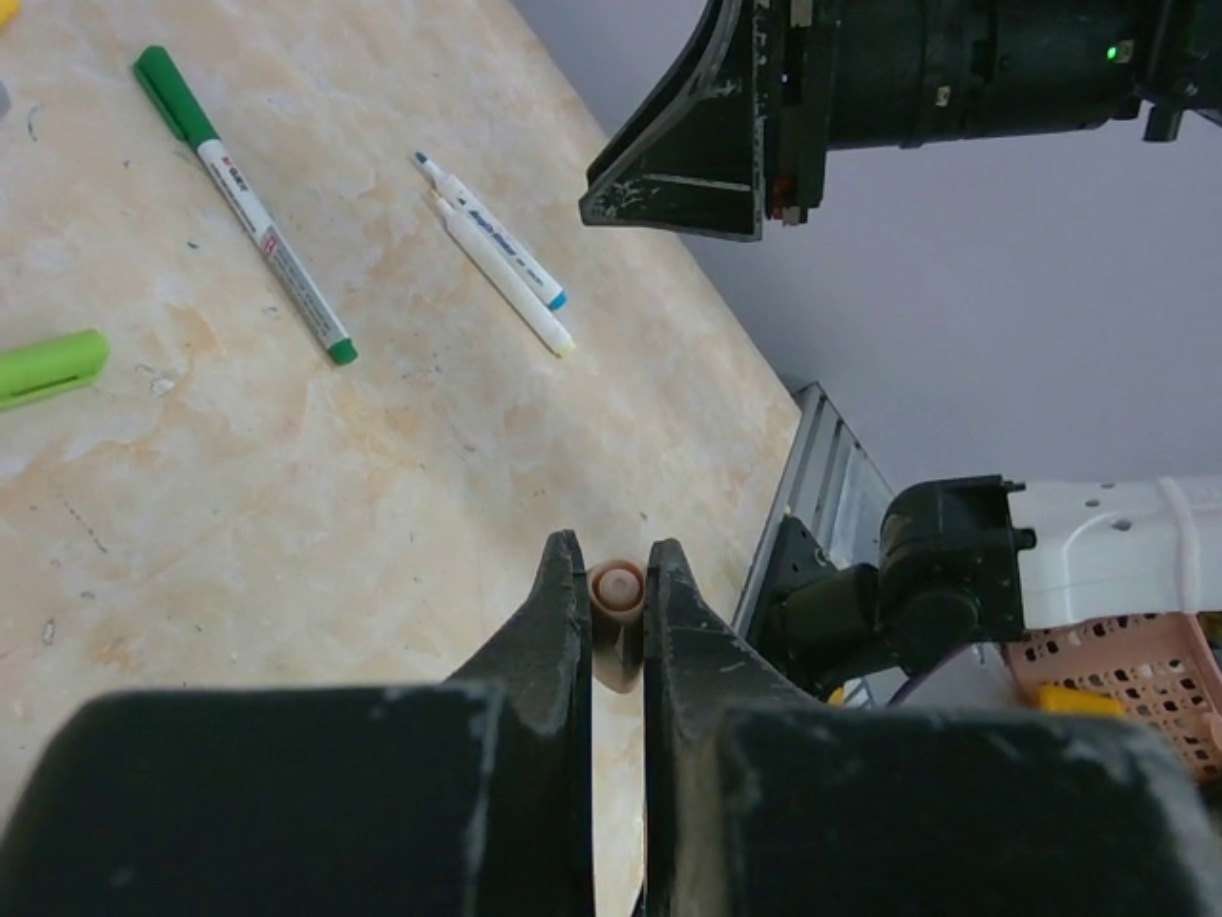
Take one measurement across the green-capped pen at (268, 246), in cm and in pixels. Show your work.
Physical size: about 14.0 cm
Endpoints: (143, 52), (344, 364)
Size in the image = sqrt((344 - 143)^2 + (364 - 52)^2) = 371 px
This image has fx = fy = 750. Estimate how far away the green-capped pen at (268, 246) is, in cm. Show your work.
Distance from the camera = focal length * physical size / size in the image = 750 * 14.0 / 371 = 28.3 cm
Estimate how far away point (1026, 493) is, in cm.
38.2
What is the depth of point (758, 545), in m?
0.502
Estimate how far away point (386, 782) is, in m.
0.032
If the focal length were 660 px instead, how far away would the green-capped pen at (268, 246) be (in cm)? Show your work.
Distance from the camera = focal length * physical size / size in the image = 660 * 14.0 / 371 = 24.9 cm
